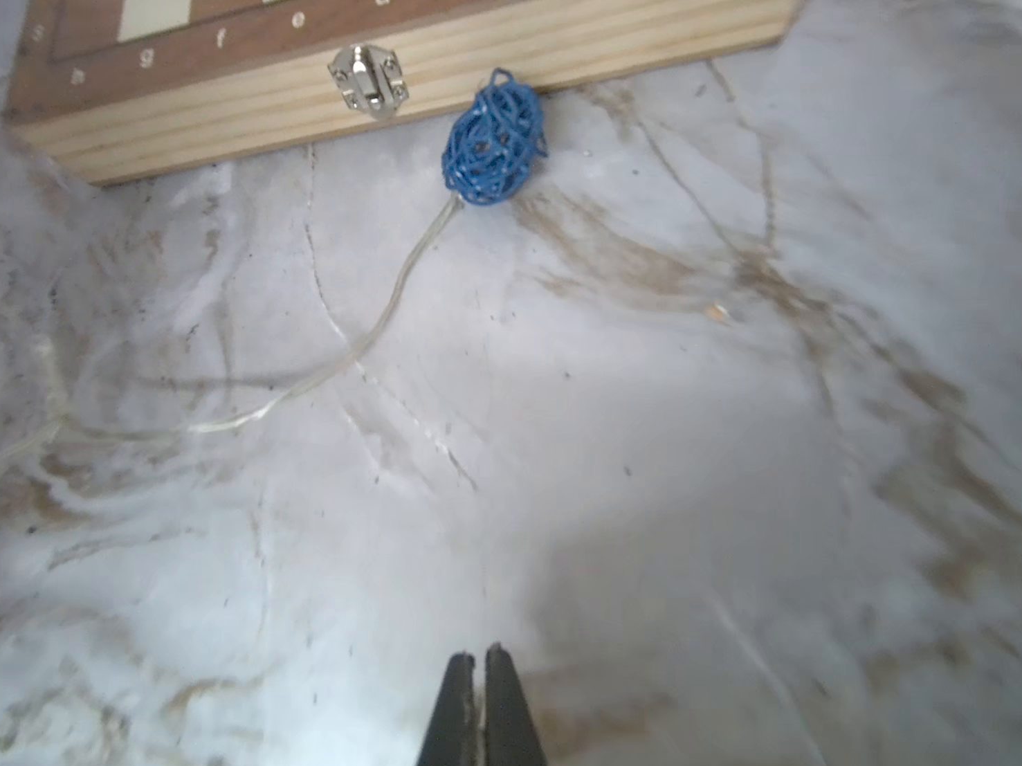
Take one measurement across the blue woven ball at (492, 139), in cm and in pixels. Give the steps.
Actual size ≈ 2.4 cm
Edge pixels: (461, 116), (531, 169)
Apparent size = √((531 − 461)² + (169 − 116)²) = 88 px
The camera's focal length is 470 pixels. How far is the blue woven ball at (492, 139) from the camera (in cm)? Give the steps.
Distance from the camera = focal length × actual size / apparent size = 470 × 2.4 / 88 = 12.8 cm
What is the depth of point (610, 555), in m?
0.12
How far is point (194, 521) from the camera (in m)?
0.14
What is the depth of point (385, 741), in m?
0.12
